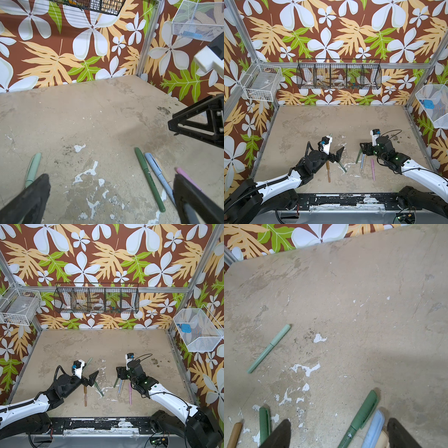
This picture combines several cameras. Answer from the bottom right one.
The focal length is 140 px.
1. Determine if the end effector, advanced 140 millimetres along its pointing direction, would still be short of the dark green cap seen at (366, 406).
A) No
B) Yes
A
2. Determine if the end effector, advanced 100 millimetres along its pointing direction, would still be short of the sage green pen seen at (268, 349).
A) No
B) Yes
B
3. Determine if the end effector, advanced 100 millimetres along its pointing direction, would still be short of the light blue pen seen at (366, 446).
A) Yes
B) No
B
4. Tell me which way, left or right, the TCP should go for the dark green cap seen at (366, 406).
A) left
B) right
B
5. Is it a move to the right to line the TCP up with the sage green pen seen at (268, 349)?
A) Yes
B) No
B
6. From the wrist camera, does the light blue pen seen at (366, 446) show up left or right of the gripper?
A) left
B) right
B
